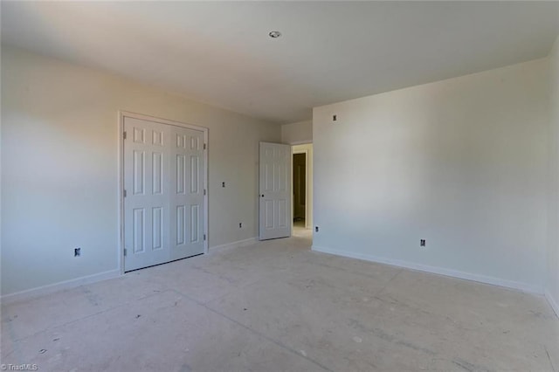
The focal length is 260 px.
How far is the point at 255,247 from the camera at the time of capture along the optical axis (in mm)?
5035

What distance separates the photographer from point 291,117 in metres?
5.48

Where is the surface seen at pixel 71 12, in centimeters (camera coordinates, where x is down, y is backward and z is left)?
(-138, -210, 165)

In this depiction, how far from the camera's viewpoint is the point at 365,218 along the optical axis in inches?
167

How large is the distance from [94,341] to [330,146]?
13.0ft

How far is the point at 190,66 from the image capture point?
3076mm

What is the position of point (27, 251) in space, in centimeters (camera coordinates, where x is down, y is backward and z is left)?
(68, -278, 264)

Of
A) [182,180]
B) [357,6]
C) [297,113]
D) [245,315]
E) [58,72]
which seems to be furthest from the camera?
[297,113]

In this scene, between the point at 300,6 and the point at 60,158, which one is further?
the point at 60,158

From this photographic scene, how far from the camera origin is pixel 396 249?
3.94 metres

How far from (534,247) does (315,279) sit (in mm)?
2483

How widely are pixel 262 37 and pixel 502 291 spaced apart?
376cm

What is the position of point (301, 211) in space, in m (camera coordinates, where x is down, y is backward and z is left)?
(0.87, -8.98, -0.76)

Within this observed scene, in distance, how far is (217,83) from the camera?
3.59 metres

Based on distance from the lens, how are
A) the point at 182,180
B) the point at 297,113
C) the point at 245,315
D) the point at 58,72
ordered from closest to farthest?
1. the point at 245,315
2. the point at 58,72
3. the point at 182,180
4. the point at 297,113

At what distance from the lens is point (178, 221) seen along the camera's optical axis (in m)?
4.20

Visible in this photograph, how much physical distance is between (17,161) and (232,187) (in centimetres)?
297

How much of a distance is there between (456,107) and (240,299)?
3542mm

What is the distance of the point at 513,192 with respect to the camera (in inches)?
121

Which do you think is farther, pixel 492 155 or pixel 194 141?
pixel 194 141

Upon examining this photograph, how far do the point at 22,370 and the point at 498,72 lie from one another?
5173mm

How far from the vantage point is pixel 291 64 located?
301cm

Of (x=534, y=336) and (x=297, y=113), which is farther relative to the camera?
(x=297, y=113)
